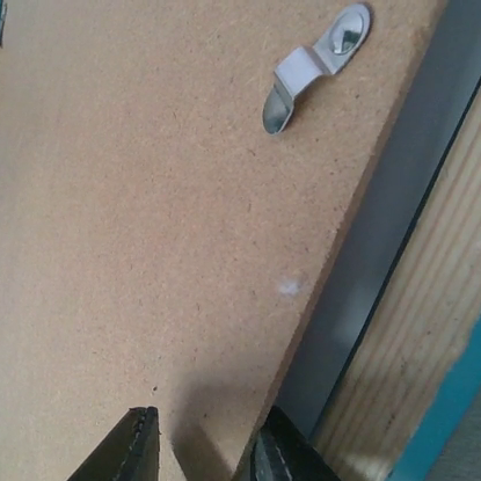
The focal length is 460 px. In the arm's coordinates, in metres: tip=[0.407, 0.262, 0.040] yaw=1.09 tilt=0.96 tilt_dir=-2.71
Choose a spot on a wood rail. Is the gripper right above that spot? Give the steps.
Wood rail: at (458, 267)
Spot straight below the gripper: (234, 427)
Error right in the picture ≈ 0.041 m
Error up in the picture ≈ 0.035 m
Picture right, in the arm's axes = (cos(yaw), sin(yaw)) = (cos(1.09), sin(1.09)) = (0.462, 0.887)
Picture up, in the arm's axes = (-sin(yaw), cos(yaw)) = (-0.887, 0.462)
Move = error right × picture right + error up × picture up = 0.041 × (0.462, 0.887) + 0.035 × (-0.887, 0.462) = (-0.012, 0.053) m
Target = tip + move = (0.407, 0.262) + (-0.012, 0.053) = (0.395, 0.315) m
Length of the move = √((-0.012)² + 0.053²) = 0.054 m
Lined up (within 0.02 m)? 0.054 ≥ 0.02, so no
